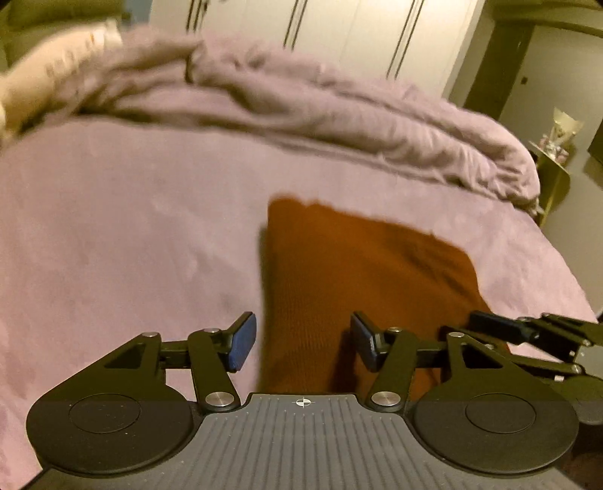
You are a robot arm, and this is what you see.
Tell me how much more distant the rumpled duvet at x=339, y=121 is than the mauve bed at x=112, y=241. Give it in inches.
I'd say 11.1 inches.
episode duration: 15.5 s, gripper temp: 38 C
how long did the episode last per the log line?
The episode lasted 15.5 s.
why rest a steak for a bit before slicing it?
So it keeps its juices
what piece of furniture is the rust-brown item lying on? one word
Bed
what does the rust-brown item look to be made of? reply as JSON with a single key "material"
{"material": "fabric"}
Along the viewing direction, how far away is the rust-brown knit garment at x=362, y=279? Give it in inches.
The camera is 8.8 inches from the rust-brown knit garment at x=362, y=279.
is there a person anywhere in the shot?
No, there's no person in view.
